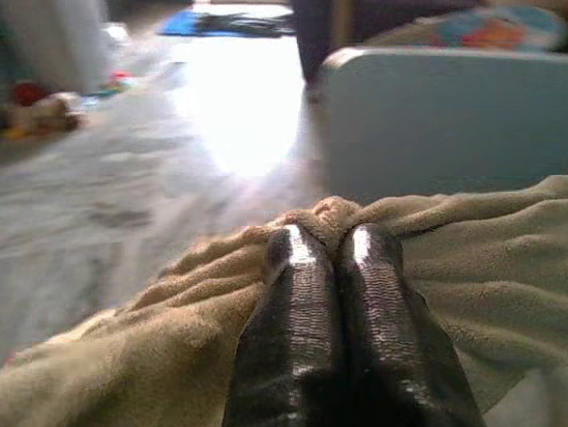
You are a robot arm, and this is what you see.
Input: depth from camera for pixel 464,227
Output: ~114 mm
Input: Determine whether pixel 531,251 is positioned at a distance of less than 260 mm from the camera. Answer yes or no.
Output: yes
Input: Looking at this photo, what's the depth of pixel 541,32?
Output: ~1164 mm
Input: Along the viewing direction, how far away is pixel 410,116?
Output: ~360 mm
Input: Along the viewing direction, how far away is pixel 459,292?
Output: ~101 mm
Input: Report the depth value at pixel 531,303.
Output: ~95 mm
